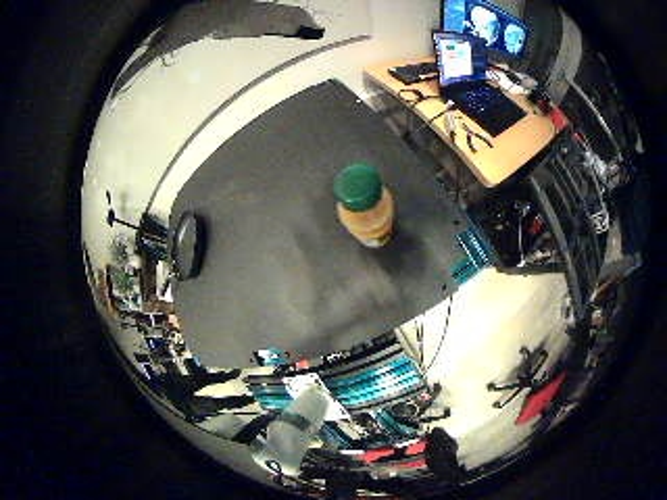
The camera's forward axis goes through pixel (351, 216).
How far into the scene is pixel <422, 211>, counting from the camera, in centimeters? 32.2
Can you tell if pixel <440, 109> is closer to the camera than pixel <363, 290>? no
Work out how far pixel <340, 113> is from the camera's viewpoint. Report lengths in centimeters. 47.6
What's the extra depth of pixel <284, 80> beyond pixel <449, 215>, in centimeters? 22.1
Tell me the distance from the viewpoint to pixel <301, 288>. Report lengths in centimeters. 30.9
